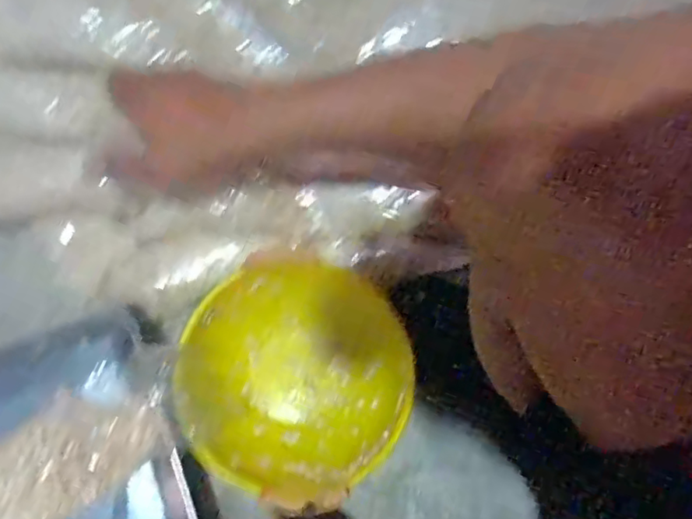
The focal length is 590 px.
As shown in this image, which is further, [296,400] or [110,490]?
[296,400]

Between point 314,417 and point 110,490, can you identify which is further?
point 314,417

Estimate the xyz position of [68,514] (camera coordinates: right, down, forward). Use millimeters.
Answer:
(-214, 197, 433)

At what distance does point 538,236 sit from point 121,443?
0.409 meters

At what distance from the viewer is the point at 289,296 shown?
602 millimetres

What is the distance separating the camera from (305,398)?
0.600 metres

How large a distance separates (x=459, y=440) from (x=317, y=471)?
146 millimetres

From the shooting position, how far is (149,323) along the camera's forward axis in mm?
586

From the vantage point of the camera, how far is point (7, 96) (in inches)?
22.21

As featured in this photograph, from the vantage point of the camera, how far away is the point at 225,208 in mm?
582

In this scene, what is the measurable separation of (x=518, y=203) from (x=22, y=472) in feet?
1.561

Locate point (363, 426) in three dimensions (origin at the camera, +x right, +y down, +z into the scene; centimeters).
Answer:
(1.5, 16.0, 57.3)

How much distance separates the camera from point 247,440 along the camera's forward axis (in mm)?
581

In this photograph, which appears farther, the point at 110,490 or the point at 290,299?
the point at 290,299

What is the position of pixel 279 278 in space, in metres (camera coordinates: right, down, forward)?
(-0.070, 0.020, 0.600)

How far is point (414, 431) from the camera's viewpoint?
0.595 m

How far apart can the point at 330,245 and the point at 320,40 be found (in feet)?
0.682

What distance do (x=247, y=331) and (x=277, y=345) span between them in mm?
34

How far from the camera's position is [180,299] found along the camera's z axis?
0.592 metres

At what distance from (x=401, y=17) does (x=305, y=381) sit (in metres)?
0.376

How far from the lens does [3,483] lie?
1.355ft
